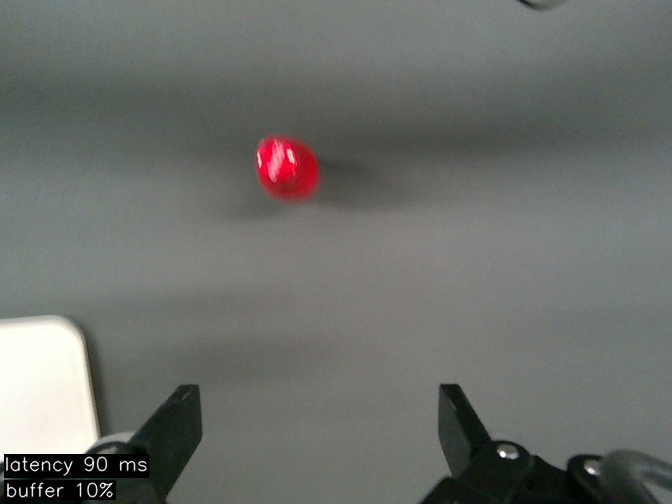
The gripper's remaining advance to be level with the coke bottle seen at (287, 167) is 13.1 centimeters.
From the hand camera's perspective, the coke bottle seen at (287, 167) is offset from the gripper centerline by 9.5 centimeters up.
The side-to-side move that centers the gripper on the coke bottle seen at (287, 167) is 2.7 centimeters to the left.
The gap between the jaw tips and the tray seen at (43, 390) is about 44.1 centimeters.
